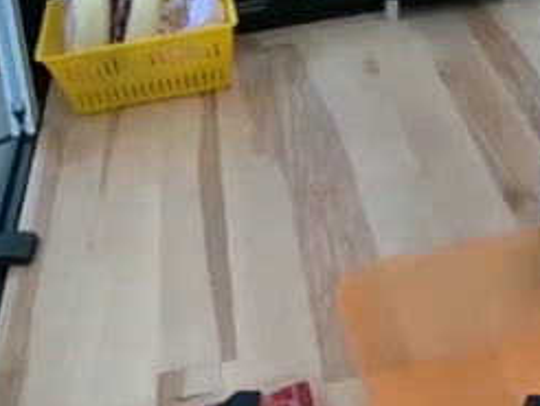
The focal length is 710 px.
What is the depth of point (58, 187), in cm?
51.3
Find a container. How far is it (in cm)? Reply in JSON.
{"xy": [163, 66], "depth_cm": 55.6}
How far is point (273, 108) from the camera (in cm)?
55.8
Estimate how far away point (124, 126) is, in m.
0.561
